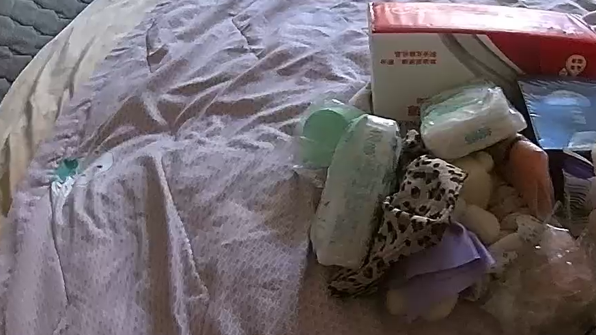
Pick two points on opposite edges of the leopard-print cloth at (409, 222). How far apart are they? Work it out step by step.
Actual size ≈ 7.9 cm
Edges: (362, 294), (449, 163)
Size in pixels = √((449 - 362)² + (294 - 163)²) = 157 px
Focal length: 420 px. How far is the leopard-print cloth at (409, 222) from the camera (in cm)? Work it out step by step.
Depth = focal length · actual size / size in pixels = 420 · 7.9 / 157 = 21.1 cm
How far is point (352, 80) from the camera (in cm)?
34.7
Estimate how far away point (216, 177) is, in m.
0.275
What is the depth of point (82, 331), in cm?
20.9
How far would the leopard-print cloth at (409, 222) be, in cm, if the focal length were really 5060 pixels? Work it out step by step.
Depth = focal length · actual size / size in pixels = 5060 · 7.9 / 157 = 254.6 cm
